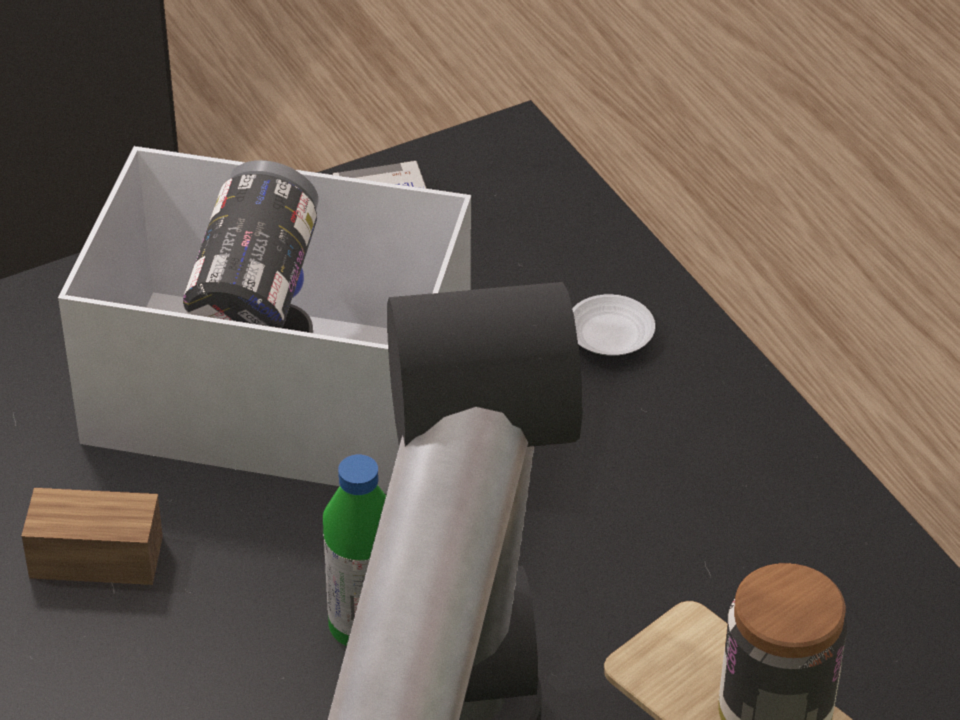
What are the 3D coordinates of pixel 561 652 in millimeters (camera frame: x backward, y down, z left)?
(-1991, 233, -65)

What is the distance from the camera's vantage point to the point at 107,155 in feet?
11.338

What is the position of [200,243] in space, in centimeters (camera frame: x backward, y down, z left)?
(-223.5, -10.4, 25.0)

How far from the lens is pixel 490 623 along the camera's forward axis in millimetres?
1775

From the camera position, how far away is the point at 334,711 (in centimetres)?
145.9

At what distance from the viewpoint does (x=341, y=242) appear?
7.210ft

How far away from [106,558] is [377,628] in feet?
2.014

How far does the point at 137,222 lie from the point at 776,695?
836 millimetres

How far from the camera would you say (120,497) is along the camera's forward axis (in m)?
2.039

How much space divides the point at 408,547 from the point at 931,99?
255.4 centimetres

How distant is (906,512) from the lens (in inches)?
82.80

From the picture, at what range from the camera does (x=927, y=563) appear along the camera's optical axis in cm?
206.2

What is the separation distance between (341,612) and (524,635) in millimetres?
197

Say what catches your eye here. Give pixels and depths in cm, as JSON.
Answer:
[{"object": "block", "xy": [92, 536], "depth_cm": 200.8}]

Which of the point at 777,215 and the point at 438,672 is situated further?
the point at 777,215

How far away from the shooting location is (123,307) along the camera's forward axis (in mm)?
2029

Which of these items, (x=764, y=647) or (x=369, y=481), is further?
(x=369, y=481)

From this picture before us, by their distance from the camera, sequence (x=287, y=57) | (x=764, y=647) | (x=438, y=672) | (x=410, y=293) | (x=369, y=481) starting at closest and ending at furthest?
(x=438, y=672), (x=764, y=647), (x=369, y=481), (x=410, y=293), (x=287, y=57)
